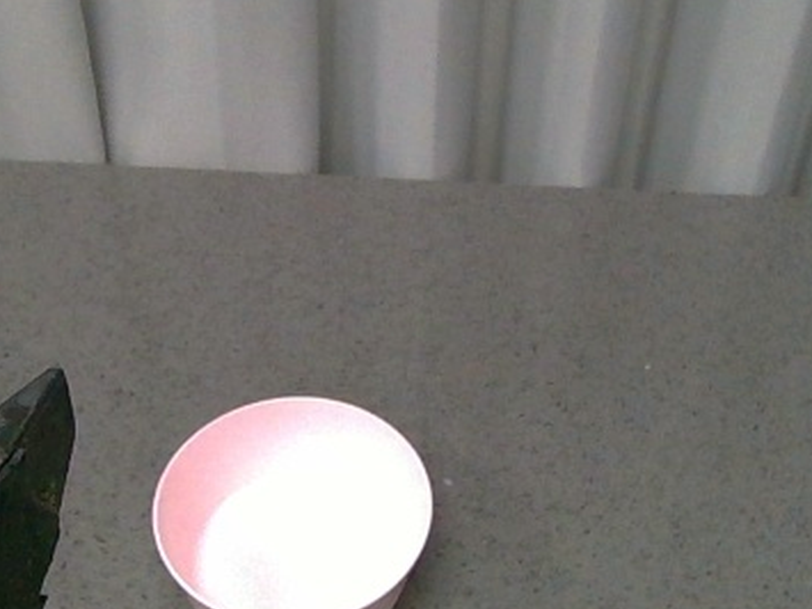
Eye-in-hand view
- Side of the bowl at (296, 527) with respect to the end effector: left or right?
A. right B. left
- B.
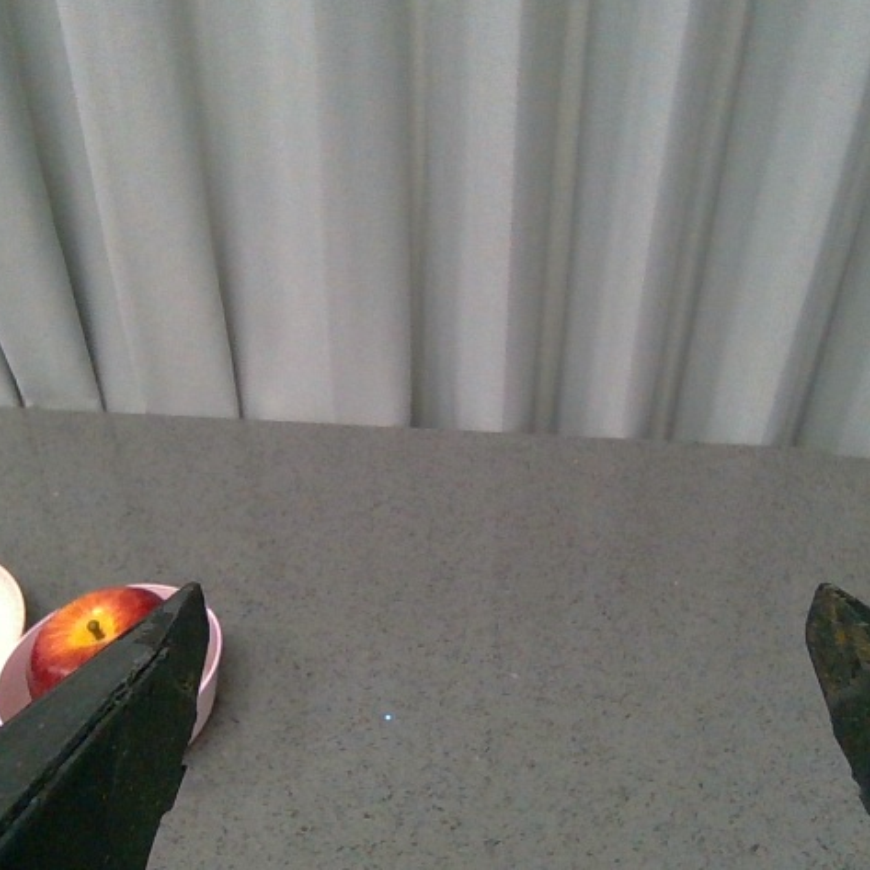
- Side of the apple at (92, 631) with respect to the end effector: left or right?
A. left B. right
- A.
